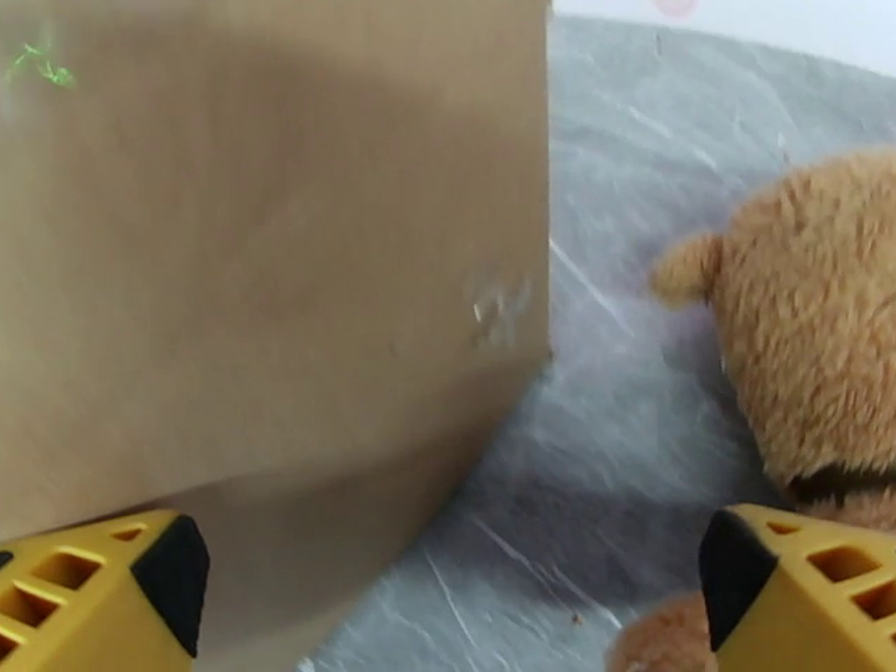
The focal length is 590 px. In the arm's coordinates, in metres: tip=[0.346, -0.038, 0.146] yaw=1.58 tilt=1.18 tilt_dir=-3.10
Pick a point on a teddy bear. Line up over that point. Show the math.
Teddy bear: pixel (867, 340)
Where the gripper would land: (490, 616)
Gap right in the image ≈ 0.129 m
Gap up in the image ≈ 0.057 m
Image right, in the arm's axes = (cos(yaw), sin(yaw)) = (cos(1.58), sin(1.58)) = (-0.009, 1.000)
Image up, in the arm's axes = (-sin(yaw), cos(yaw)) = (-1.000, -0.009)
Move = gap right * image right + gap up * image up = 0.129 * (-0.009, 1.000) + 0.057 * (-1.000, -0.009) = (-0.058, 0.128) m
Goal = tip + move = (0.346, -0.038) + (-0.058, 0.128) = (0.288, 0.090) m
Length of the move = sqrt((-0.058)^2 + 0.128^2) = 0.141 m
Lined up before moving (within 0.02 m)? 0.141 >= 0.02, so no
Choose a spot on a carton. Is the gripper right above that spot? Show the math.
Carton: pixel (170, 202)
Where the gripper would land: (490, 616)
Gap right in the image ≈ -0.044 m
Gap up in the image ≈ 0.039 m
Image right, in the arm's axes = (cos(yaw), sin(yaw)) = (cos(1.58), sin(1.58)) = (-0.009, 1.000)
Image up, in the arm's axes = (-sin(yaw), cos(yaw)) = (-1.000, -0.009)
Move = gap right * image right + gap up * image up = -0.044 * (-0.009, 1.000) + 0.039 * (-1.000, -0.009) = (-0.039, -0.044) m
Goal = tip + move = (0.346, -0.038) + (-0.039, -0.044) = (0.307, -0.082) m
Length of the move = sqrt((-0.039)^2 + (-0.044)^2) = 0.059 m
Lined up (within 0.02 m)? 0.059 >= 0.02, so no
